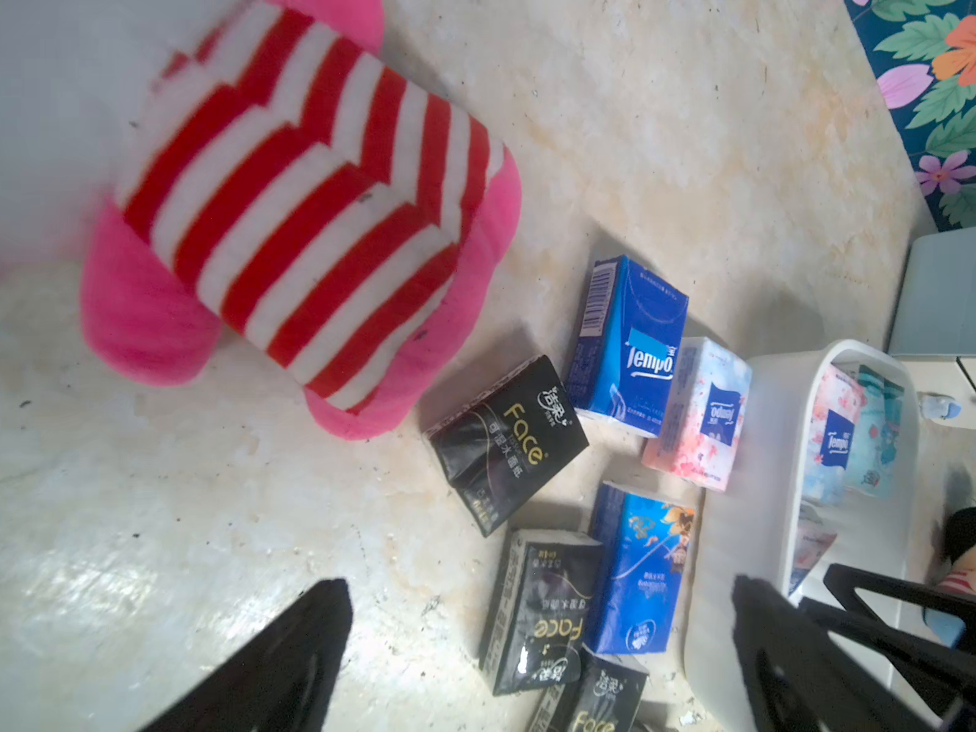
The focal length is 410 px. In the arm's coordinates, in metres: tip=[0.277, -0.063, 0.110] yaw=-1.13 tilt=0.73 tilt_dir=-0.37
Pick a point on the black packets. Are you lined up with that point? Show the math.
Black packets: pixel (539, 607)
Going straight down, the gripper lands at: (427, 494)
Offset right in the image ≈ 0.042 m
Offset up in the image ≈ -0.049 m
Image right, in the arm's axes = (cos(yaw), sin(yaw)) = (cos(-1.13), sin(-1.13)) = (0.427, -0.904)
Image up, in the arm's axes = (-sin(yaw), cos(yaw)) = (0.904, 0.427)
Move = offset right * image right + offset up * image up = 0.042 * (0.427, -0.904) + (-0.049) * (0.904, 0.427) = (-0.026, -0.059) m
New position = tip + move = (0.277, -0.063) + (-0.026, -0.059) = (0.251, -0.122) m
Distance to move = sqrt((-0.026)^2 + (-0.059)^2) = 0.064 m
Lined up (within 0.02 m)? 0.064 >= 0.02, so no
